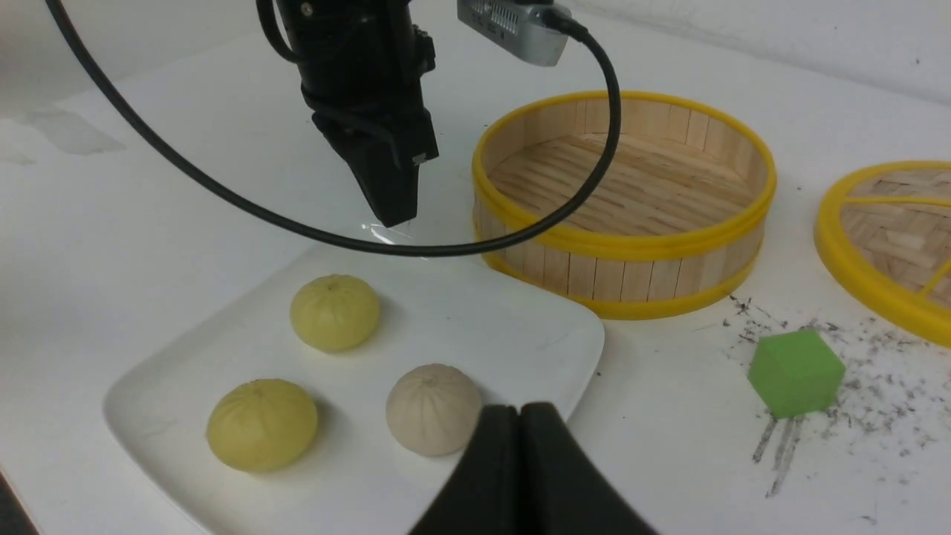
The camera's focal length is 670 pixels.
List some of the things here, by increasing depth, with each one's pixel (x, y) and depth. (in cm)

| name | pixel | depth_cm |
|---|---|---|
| beige round potato | [261, 425] | 34.7 |
| beige round potato | [433, 409] | 34.9 |
| green block | [795, 374] | 36.7 |
| beige round potato | [336, 313] | 41.3 |
| white tray | [522, 343] | 43.0 |
| round bamboo steamer basket | [883, 232] | 47.8 |
| round bamboo steamer basket | [674, 224] | 48.8 |

